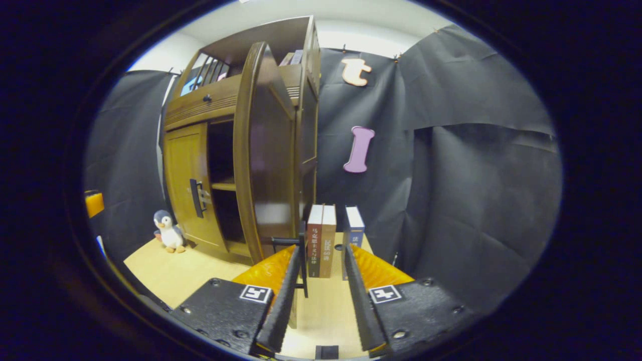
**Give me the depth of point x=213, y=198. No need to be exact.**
Roughly 43 cm from the viewpoint.

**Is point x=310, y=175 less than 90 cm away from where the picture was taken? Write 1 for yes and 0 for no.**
1

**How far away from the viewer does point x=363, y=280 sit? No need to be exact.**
Estimated at 8 cm.

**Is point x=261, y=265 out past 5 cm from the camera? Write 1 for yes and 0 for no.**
1

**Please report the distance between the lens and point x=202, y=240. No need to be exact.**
About 48 cm.

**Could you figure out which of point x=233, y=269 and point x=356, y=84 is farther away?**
Point x=356, y=84 sits farther back.

